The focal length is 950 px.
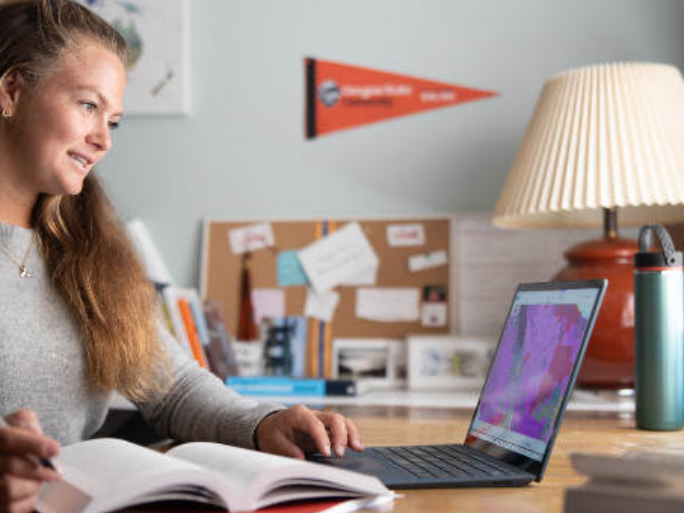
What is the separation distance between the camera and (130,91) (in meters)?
2.34

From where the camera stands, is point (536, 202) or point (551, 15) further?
point (551, 15)

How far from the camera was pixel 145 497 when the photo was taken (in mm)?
764

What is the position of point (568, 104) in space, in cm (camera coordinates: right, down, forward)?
(42, -28, 177)

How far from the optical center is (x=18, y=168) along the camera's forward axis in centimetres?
126

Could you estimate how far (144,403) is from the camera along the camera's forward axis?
4.32 feet

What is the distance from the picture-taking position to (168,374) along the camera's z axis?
130 centimetres

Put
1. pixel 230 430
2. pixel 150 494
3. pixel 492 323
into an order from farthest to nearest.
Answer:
1. pixel 492 323
2. pixel 230 430
3. pixel 150 494

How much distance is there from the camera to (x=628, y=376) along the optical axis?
178 centimetres

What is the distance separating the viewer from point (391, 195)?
2.26 meters

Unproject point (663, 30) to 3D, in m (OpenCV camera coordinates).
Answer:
(0.73, -0.51, 2.15)

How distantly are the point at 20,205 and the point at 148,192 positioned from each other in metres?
1.10

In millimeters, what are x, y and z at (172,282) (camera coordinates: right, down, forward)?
(-412, 64, 2316)

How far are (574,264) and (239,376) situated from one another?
2.44ft

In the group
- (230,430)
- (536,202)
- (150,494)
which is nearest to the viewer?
(150,494)

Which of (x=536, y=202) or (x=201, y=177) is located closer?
(x=536, y=202)

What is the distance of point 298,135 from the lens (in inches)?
90.8

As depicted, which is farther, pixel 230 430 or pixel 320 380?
pixel 320 380

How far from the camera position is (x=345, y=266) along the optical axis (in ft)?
7.37

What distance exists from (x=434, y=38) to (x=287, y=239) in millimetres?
592

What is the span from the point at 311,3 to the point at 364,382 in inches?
36.4

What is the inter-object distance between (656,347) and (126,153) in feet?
4.89

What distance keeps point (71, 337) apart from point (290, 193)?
1.13m
